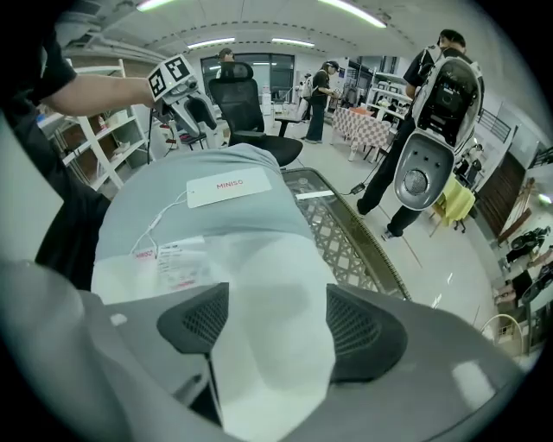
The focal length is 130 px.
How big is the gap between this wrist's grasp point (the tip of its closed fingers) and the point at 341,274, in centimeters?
20.8

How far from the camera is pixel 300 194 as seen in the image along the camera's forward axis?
38.7 cm

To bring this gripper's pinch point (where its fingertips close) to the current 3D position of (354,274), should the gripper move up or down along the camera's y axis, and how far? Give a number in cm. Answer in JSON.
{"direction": "down", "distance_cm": 6.1}

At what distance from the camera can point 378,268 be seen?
243 millimetres

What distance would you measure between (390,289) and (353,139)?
7.438 feet

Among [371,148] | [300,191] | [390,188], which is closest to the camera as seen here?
[300,191]

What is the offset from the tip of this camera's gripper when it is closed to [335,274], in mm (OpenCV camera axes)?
(132, 57, 139)

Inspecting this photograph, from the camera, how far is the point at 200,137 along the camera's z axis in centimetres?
148.3

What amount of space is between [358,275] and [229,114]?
1197 millimetres

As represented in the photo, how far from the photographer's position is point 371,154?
1954 mm

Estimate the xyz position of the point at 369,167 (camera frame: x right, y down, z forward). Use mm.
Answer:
(1638, -945, 1894)

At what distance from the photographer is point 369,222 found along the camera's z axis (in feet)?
3.788

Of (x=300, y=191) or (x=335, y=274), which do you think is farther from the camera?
(x=300, y=191)

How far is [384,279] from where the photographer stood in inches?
8.97

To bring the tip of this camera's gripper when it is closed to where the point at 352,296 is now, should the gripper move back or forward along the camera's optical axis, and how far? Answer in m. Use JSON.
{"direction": "back", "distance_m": 0.047}

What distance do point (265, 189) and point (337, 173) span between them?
72.99 inches

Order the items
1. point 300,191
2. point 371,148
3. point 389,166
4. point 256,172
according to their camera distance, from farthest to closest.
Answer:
point 371,148
point 389,166
point 300,191
point 256,172

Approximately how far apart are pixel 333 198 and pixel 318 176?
11.0cm

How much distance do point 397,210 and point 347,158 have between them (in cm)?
126.7

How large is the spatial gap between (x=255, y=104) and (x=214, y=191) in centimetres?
128.9

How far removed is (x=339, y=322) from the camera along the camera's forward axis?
64mm

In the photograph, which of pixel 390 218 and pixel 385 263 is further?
pixel 390 218

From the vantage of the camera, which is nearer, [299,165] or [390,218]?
[390,218]

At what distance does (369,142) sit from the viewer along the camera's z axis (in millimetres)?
1666

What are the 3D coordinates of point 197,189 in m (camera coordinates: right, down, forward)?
(-0.110, -0.045, 0.165)

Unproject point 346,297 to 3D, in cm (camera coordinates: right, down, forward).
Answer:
(4.0, 4.3, 6.1)

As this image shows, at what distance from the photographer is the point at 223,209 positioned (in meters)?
0.154
